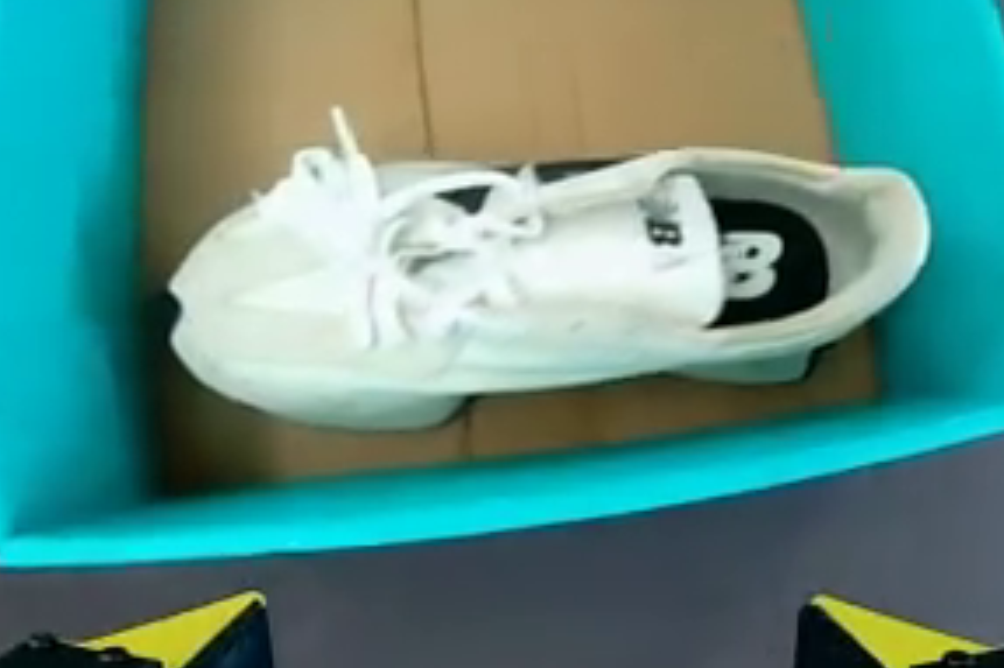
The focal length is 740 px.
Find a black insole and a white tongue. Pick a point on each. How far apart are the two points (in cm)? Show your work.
Black insole: at (774, 250), depth ≈ 28.3 cm
White tongue: at (641, 253), depth ≈ 23.5 cm
Difference in the image plane ≈ 6.2 cm
Depth difference = 28.3 - 23.5 = 4.8 cm
Straight-line distance = sqrt(difference in the image plane^2 + depth difference^2) = sqrt(6.2^2 + 4.8^2) = 7.8 cm
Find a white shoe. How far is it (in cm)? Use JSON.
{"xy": [376, 295], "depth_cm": 23.9}
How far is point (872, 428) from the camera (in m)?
0.226
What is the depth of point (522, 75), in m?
0.340
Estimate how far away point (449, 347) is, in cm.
24.4
